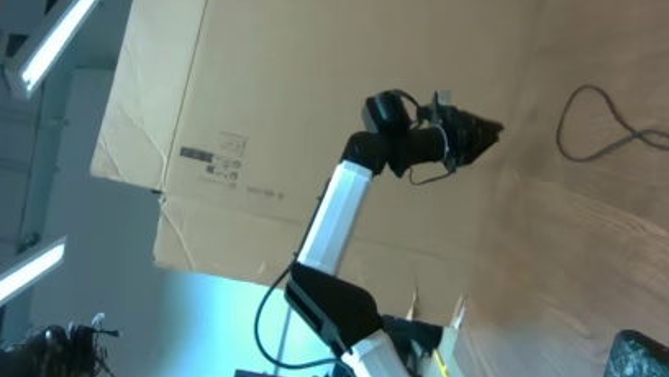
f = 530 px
Verify: the spot at <13, 145> has smaller depth from the camera than the spot at <195, 263>. (Y/N)
N
Which of the spot at <358, 94> or the spot at <30, 320> is the shorter distance from the camera?
It's the spot at <358, 94>.
How far does the camera sit from the spot at <263, 238>, in cm?
I'd estimate 105.2 centimeters.
